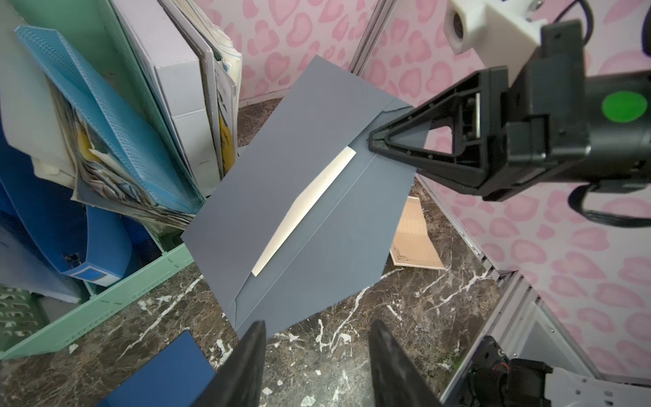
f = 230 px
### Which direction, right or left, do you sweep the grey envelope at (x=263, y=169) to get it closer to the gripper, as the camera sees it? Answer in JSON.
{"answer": "right"}

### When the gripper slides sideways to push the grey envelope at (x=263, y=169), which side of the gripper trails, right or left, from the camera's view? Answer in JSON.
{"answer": "right"}

